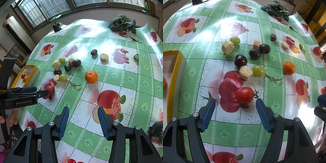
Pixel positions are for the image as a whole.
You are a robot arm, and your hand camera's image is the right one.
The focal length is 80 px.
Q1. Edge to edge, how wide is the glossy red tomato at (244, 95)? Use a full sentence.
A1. Edge to edge, the glossy red tomato at (244, 95) spans 3.4 cm.

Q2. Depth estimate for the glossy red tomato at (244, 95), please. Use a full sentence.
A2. Looking through the camera, the glossy red tomato at (244, 95) is about 13.3 cm away.

